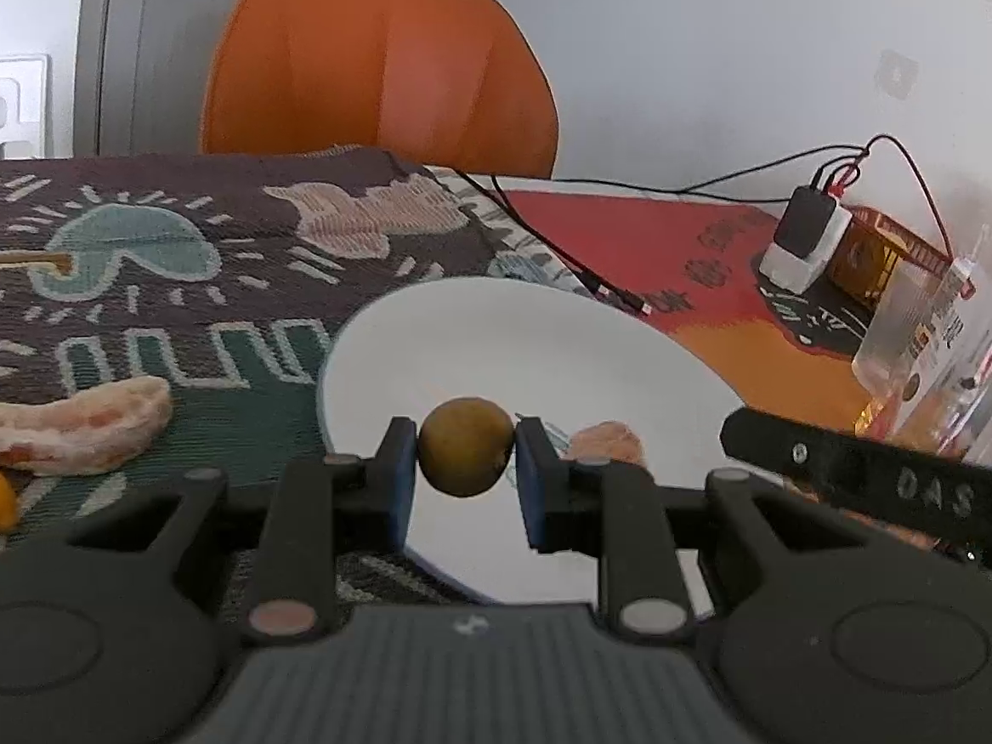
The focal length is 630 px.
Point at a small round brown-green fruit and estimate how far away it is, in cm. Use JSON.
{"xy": [467, 457], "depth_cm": 13.2}
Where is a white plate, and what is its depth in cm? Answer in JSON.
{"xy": [503, 343], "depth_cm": 32.2}
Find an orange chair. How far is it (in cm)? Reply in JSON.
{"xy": [384, 71], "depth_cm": 78.2}
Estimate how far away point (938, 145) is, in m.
0.603
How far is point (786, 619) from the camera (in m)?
0.054
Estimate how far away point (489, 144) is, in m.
0.827
